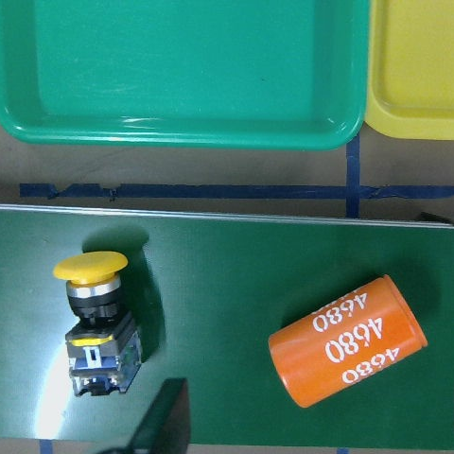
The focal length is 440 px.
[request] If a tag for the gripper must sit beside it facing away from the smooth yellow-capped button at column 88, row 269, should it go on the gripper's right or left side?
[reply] right
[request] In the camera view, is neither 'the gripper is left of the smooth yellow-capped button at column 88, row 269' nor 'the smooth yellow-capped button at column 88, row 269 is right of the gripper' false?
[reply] no
